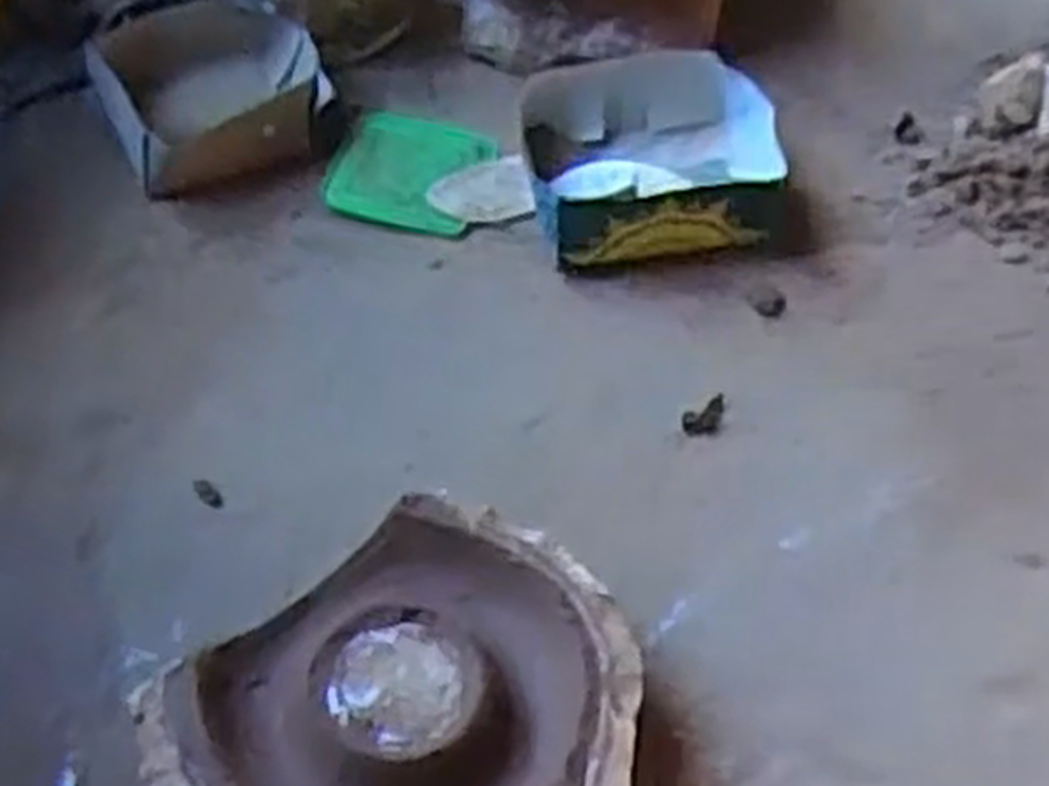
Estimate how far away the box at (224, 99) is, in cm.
126.2
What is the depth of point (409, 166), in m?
1.211
